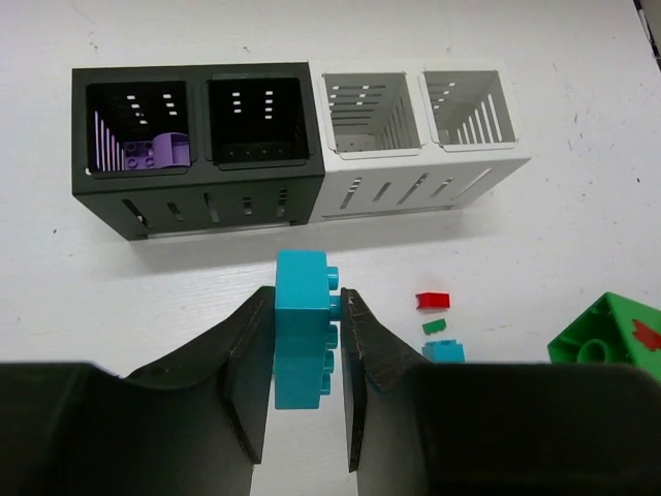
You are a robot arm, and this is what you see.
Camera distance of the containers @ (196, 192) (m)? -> 0.320
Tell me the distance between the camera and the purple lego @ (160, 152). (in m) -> 0.355
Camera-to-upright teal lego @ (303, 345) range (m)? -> 0.148
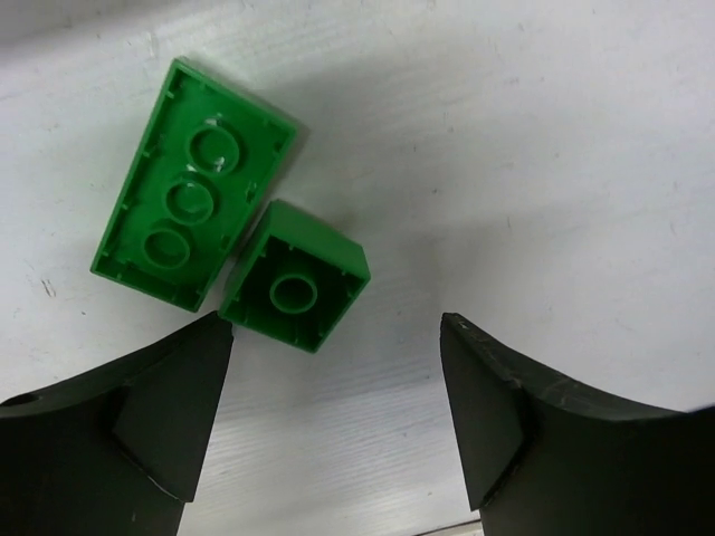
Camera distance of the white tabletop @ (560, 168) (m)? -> 0.135
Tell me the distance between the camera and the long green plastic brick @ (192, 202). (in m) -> 0.120
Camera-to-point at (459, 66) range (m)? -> 0.117
